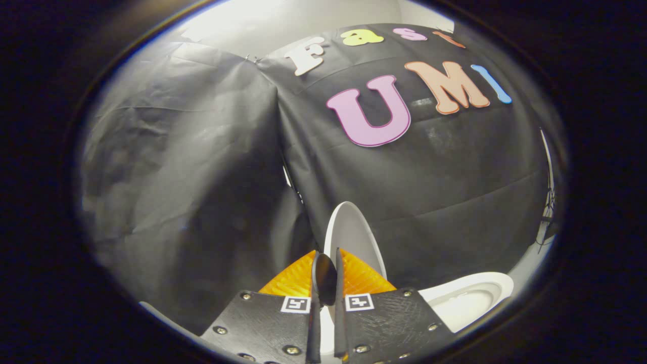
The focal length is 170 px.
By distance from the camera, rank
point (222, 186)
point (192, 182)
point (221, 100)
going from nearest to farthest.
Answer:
point (192, 182), point (222, 186), point (221, 100)

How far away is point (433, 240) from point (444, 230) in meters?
0.07

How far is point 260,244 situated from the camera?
402 millimetres

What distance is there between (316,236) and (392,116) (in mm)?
616

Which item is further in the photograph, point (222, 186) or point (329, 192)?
point (329, 192)

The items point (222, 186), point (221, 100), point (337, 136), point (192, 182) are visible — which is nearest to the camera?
point (192, 182)

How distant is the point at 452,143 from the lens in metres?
0.48

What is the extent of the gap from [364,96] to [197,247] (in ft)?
2.65

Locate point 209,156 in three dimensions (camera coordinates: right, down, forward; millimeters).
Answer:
(-314, -98, 353)

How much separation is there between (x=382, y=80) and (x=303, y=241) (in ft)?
2.62

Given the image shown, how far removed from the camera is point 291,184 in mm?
621

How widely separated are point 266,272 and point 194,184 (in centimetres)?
31.7

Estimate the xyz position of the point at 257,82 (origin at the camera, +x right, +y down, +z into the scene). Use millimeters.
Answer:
(-358, -621, 617)

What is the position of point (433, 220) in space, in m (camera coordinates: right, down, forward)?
(0.411, 0.143, 0.543)

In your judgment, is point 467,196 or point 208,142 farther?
point 467,196

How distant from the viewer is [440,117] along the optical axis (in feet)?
1.57

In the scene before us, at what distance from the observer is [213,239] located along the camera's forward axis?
297 mm

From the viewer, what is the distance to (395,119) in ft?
1.84

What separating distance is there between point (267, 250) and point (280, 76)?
3.151 feet

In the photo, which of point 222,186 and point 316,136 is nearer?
point 222,186

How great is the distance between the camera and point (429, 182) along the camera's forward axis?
545 millimetres

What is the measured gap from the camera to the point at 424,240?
559mm

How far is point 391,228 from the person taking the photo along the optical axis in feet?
2.03
